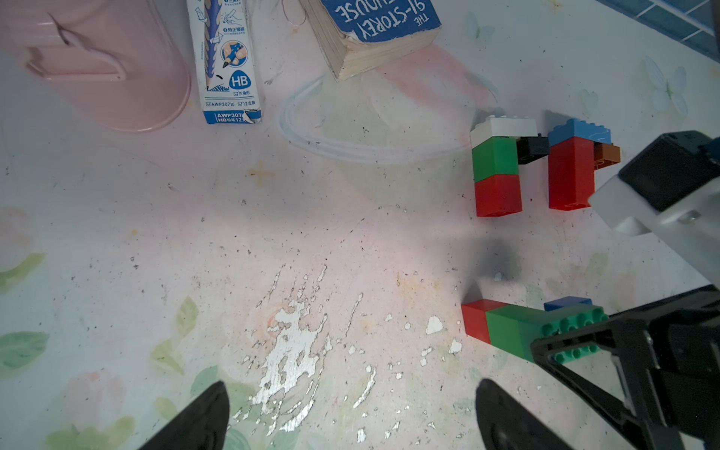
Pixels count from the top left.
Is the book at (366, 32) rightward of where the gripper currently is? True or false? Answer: True.
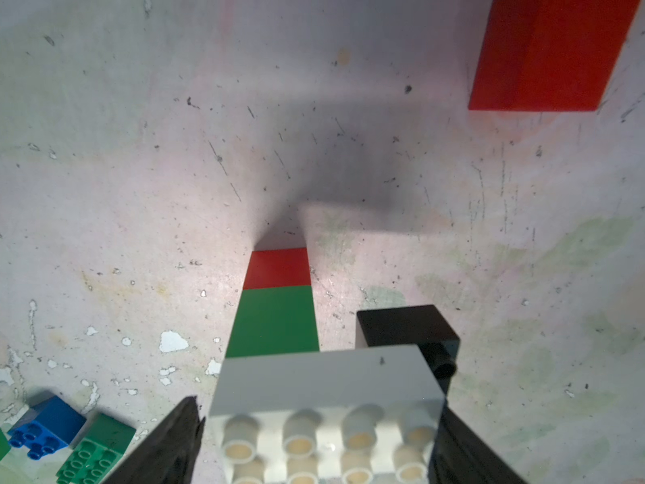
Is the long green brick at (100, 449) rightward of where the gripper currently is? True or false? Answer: False.
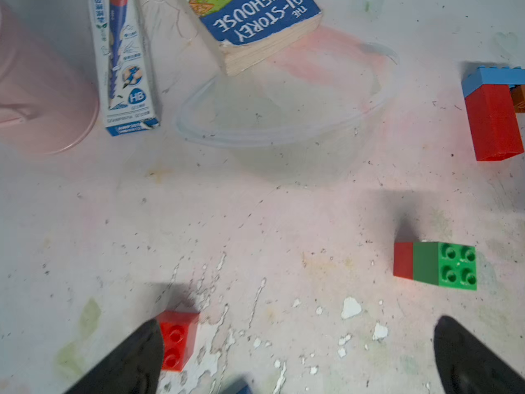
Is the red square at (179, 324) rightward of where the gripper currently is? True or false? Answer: False.
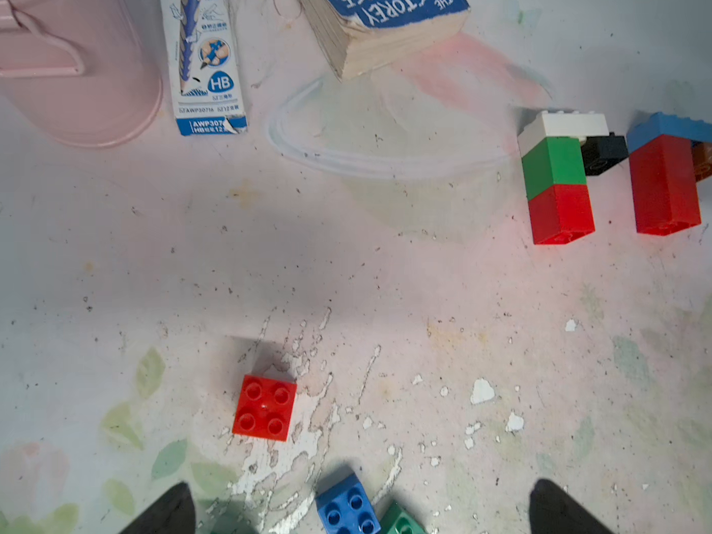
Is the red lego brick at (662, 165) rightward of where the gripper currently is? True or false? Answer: True.
